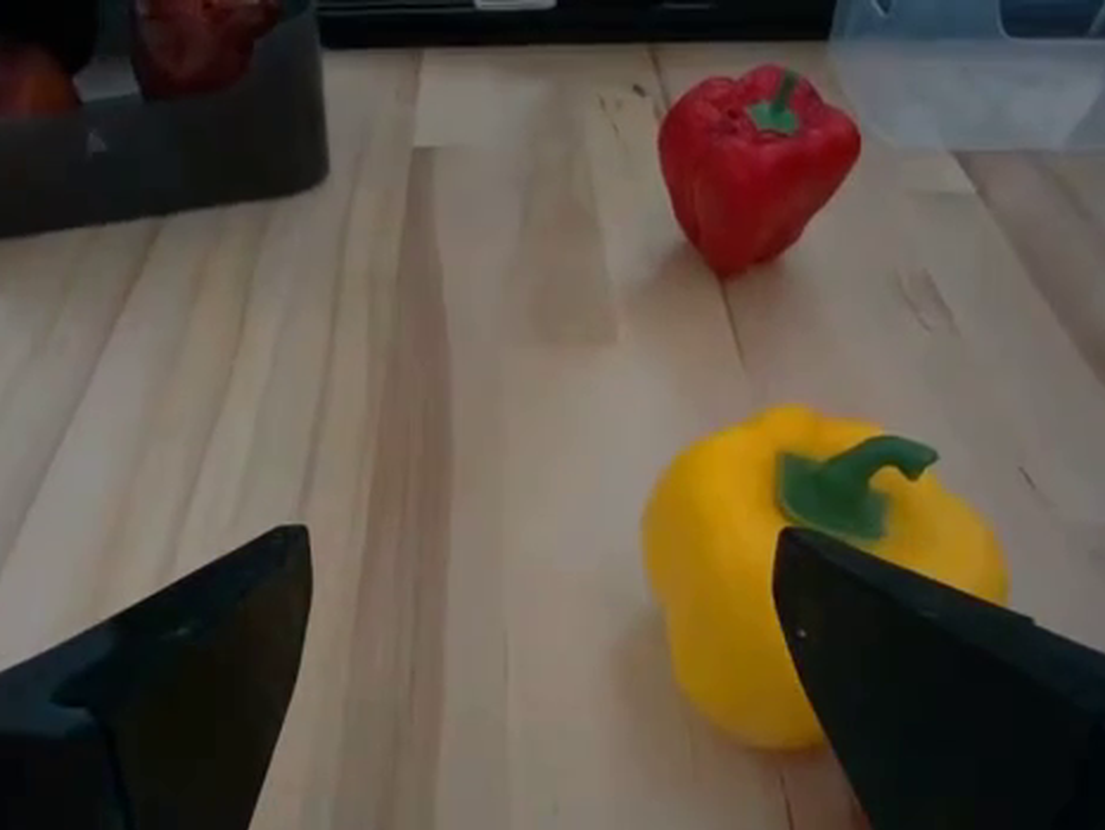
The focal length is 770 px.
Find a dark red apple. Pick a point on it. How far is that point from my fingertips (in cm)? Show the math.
Where the fingertips would meet: at (557, 568), depth ~ 11.0 cm
Dark red apple: at (183, 43), depth ~ 32.3 cm
Ahead = object depth - fingertip depth = 32.3 - 11.0 = 21.3 cm
Right of the fingertips ~ -13.8 cm
Down from the fingertips ~ -18.5 cm
Straight-line distance = sqrt(ahead**2 + right**2 + down**2) = sqrt(21.3**2 + (-13.8)**2 + (-18.5)**2) = 31.4 cm
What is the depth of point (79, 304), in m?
0.328
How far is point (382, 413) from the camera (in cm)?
28.6
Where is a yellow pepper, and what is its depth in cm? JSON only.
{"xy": [805, 470], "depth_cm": 17.1}
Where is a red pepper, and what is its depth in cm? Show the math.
Location: (757, 143)
Edge pixels: (683, 96), (807, 220)
Span in pixels = sqrt((807 - 683)**2 + (220 - 96)**2) = 175 px
Real span ~ 6.8 cm
Distance = focal length * real span / span in pixels = 770 * 6.8 / 175 = 29.9 cm
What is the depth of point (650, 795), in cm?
20.0
